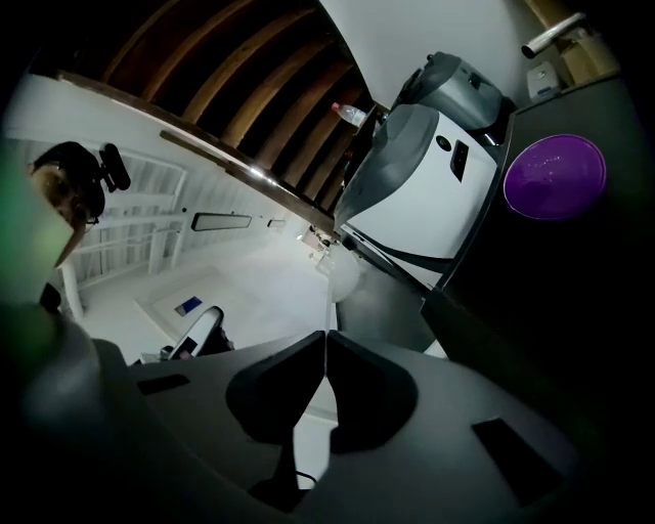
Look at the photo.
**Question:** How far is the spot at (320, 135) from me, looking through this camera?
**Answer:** 108.0 cm.

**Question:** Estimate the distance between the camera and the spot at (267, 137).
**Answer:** 87.9 cm.

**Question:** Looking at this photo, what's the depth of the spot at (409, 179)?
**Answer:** 31.8 cm.

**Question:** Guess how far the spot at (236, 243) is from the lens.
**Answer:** 294.2 cm.

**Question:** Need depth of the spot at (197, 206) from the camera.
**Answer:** 151.6 cm.

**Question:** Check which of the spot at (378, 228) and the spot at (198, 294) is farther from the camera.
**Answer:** The spot at (198, 294).

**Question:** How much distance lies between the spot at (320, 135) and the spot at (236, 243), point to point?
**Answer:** 270.3 cm.

